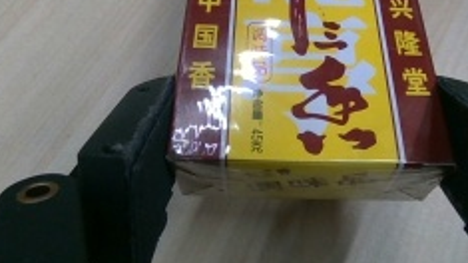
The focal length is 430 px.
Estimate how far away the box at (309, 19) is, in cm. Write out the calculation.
Actual span ≈ 5.0 cm
Opposite edges: (184, 19), (423, 19)
Span in pixels = 423 - 184 = 239 px
Distance from the camera = focal length × actual span / span in pixels = 430 × 5.0 / 239 = 9.0 cm
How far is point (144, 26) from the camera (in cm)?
14.8
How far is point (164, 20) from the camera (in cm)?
15.0
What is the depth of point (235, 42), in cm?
8.6
